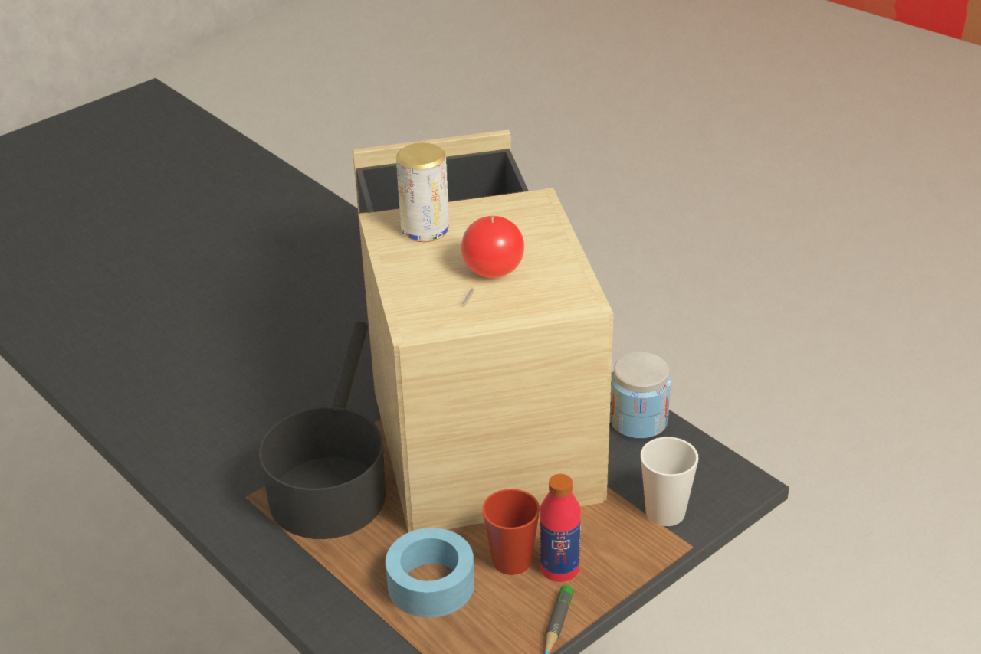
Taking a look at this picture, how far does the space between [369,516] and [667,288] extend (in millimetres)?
1937

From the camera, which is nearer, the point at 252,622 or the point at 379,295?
the point at 379,295

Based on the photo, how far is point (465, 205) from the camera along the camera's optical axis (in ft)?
6.68

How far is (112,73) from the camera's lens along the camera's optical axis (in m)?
4.74

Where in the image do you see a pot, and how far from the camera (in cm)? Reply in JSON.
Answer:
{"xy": [326, 462], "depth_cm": 209.1}

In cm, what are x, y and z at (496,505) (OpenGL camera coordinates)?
(0.8, -23.5, -190.8)

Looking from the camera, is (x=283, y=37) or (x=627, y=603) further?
(x=283, y=37)

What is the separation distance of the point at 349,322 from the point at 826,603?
47.19 inches

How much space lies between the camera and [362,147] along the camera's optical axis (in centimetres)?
440.1

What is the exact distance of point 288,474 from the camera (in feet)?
6.80

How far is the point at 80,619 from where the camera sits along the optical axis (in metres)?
2.92

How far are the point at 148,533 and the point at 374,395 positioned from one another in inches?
43.46

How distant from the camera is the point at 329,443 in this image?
2.08 metres

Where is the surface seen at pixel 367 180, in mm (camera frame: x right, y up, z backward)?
(-188, 225, -2211)

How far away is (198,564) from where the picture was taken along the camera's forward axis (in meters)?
3.03

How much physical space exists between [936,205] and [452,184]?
2.25m

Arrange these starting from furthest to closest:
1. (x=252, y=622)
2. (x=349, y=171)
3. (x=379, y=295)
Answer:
(x=349, y=171) → (x=252, y=622) → (x=379, y=295)

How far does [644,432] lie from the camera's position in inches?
83.20
